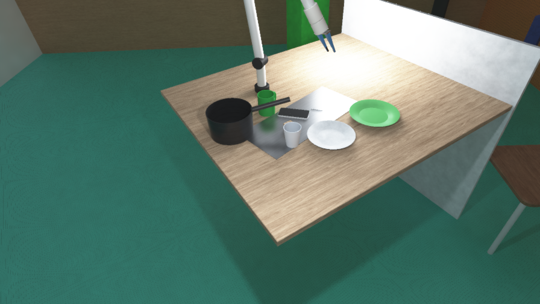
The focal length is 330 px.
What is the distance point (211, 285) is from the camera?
1.817m

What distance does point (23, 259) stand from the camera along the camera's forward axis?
2.001 metres

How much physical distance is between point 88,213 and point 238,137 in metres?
1.490

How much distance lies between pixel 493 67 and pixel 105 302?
229.2 centimetres

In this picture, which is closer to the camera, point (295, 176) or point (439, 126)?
point (295, 176)

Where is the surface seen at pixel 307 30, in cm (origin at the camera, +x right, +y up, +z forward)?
(32.0, 103.1, 279.1)

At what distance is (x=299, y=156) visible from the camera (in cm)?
133.5

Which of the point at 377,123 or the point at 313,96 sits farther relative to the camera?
the point at 313,96

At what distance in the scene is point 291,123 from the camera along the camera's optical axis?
1366 millimetres

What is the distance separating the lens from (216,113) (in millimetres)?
1492

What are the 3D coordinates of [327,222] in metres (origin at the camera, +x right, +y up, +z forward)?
(0.368, -0.449, 2.104)

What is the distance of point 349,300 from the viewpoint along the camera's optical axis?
1718 millimetres

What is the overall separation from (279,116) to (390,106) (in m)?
0.524

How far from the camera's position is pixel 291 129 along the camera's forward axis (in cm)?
138.1

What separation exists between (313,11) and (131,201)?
69.94 inches

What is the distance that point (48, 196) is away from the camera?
2393mm

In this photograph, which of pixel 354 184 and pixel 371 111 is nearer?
pixel 354 184
